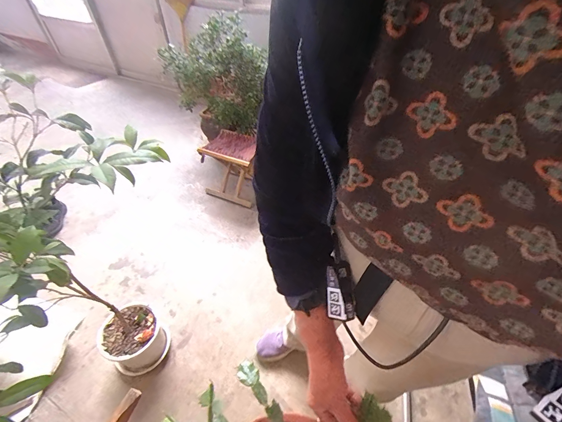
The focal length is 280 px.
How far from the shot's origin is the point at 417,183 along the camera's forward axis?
178mm

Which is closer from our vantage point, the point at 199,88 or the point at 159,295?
the point at 159,295

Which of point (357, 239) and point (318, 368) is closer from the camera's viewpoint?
point (357, 239)

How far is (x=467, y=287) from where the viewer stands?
0.621ft

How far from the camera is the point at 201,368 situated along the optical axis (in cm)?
101.4

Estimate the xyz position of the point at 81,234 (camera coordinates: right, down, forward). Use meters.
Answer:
(-0.997, 0.117, 1.413)

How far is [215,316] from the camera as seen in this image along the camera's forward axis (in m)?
1.16

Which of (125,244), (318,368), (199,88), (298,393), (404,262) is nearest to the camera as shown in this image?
(404,262)

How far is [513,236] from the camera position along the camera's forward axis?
0.511 feet

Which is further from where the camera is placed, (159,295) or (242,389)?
(159,295)

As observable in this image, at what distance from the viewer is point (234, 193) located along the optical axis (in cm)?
165.1

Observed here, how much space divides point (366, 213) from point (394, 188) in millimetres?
26

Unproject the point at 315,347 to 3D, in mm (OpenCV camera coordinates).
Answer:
(46, 179, 372)

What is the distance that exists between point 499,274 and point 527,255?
0.02 m

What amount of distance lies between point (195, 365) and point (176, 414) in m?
0.15

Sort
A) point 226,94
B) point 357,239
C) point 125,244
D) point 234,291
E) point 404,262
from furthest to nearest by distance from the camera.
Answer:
1. point 226,94
2. point 125,244
3. point 234,291
4. point 357,239
5. point 404,262

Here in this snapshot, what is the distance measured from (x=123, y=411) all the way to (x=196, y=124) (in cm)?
203.5

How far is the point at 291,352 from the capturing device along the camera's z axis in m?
1.03

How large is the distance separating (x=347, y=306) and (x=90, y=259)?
1340mm

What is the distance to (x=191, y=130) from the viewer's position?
7.289ft

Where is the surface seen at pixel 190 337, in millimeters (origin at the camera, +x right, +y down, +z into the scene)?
(-351, 487, 1095)

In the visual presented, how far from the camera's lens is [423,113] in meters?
0.16

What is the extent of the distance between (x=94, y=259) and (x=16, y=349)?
1.398 ft
